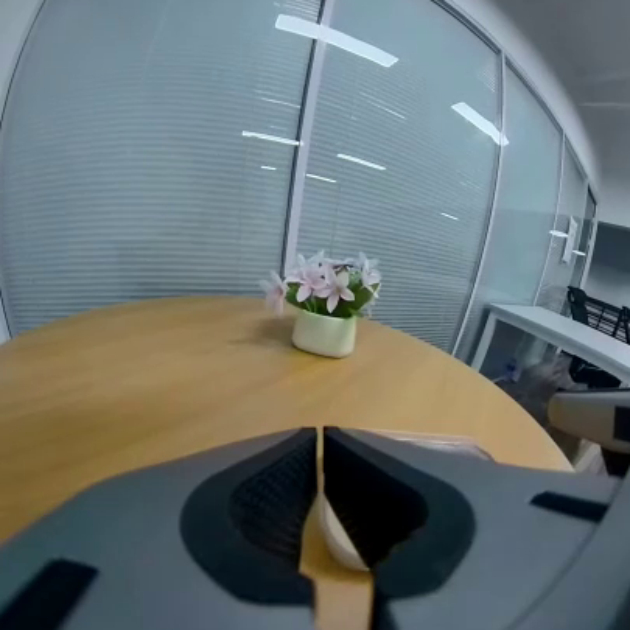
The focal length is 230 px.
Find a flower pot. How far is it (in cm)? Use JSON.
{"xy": [325, 332], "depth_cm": 41.9}
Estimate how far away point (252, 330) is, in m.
0.492
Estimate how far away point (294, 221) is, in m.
0.731
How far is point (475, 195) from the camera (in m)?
0.977
